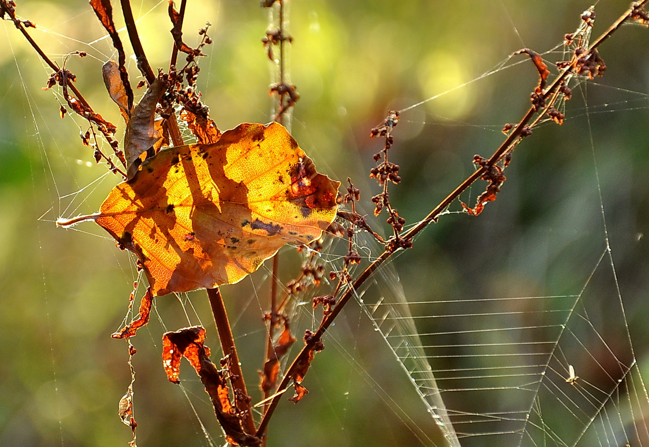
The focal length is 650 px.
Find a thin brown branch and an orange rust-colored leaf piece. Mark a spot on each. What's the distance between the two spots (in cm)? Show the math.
Thin brown branch: pixel (233, 356), depth ≈ 19.8 cm
Orange rust-colored leaf piece: pixel (219, 207), depth ≈ 18.2 cm
Difference in the image plane ≈ 4.5 cm
Depth difference = 19.8 - 18.2 = 1.6 cm
Straight-line distance = sqrt(difference in the image plane^2 + depth difference^2) = sqrt(4.5^2 + 1.6^2) = 4.8 cm
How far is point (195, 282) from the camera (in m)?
0.178
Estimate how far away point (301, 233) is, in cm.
18.0
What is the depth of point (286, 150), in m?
0.181
